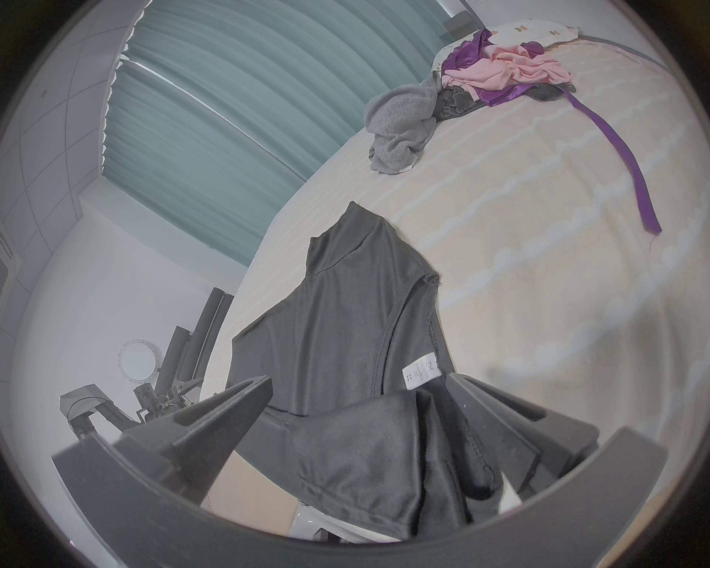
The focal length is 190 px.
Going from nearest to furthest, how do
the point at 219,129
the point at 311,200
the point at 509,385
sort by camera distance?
the point at 509,385 < the point at 311,200 < the point at 219,129

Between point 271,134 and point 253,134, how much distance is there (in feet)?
0.478

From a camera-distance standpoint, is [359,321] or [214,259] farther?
[214,259]

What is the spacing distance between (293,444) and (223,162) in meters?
1.982

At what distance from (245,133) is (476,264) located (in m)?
1.776

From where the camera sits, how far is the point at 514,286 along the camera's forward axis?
0.117 m

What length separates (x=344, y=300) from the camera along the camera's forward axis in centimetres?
25.2

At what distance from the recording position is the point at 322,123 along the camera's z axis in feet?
3.639

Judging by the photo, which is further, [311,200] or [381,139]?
[311,200]

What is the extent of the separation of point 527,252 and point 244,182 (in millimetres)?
1976

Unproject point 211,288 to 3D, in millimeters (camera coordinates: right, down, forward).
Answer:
(-1800, 62, 2061)

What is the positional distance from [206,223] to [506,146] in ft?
8.465

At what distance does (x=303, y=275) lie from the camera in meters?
0.400

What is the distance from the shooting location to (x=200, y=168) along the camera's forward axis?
50.78 inches

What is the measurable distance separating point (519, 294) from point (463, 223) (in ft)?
0.314

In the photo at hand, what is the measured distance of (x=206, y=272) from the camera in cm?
203.8

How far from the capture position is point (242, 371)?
15.71 inches

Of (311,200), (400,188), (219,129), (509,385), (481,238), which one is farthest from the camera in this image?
(219,129)

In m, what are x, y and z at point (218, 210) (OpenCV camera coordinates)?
(-1.453, -0.777, 1.700)

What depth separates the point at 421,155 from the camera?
30.7cm

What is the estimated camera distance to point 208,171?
132.9cm

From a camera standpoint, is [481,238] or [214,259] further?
[214,259]

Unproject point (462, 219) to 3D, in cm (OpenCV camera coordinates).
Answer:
(11.4, -6.9, 18.2)
